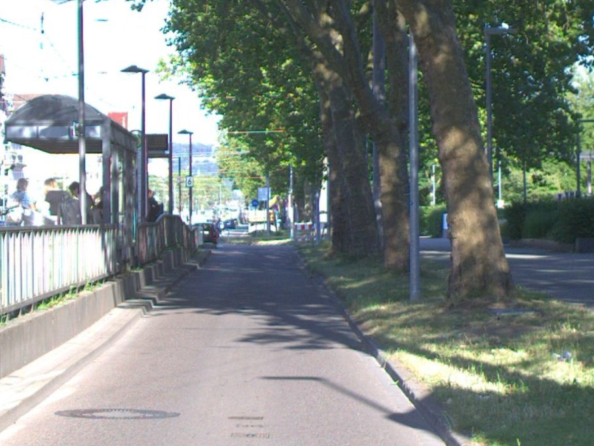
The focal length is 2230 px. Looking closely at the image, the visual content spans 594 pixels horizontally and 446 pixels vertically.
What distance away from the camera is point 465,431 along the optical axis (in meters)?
16.8

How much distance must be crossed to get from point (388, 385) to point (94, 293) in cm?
808

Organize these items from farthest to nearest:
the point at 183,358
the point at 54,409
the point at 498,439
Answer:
the point at 183,358 → the point at 54,409 → the point at 498,439

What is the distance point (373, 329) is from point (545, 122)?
45.6m

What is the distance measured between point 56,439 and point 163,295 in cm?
2368

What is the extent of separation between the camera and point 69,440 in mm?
15998

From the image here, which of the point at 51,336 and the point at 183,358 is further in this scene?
the point at 183,358

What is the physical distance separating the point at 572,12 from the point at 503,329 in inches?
1110

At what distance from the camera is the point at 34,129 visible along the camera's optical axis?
38677 mm

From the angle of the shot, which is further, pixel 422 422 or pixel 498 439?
pixel 422 422

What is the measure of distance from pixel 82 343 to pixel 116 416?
800 centimetres

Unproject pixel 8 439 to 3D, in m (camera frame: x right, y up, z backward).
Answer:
(-2.07, -1.54, -15.93)

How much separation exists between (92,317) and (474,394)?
989cm

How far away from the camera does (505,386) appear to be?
798 inches

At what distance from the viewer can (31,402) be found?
1777cm

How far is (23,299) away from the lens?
21866 mm

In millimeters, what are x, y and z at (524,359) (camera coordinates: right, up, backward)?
(2392, -1426, -23545)

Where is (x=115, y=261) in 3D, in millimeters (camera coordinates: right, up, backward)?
(-2790, -590, -34238)

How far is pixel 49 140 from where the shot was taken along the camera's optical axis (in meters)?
40.0

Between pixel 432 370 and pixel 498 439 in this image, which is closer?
pixel 498 439

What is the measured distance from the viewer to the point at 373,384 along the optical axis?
72.5 ft

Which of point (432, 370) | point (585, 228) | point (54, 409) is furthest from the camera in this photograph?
point (585, 228)

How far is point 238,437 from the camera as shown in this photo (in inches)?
650
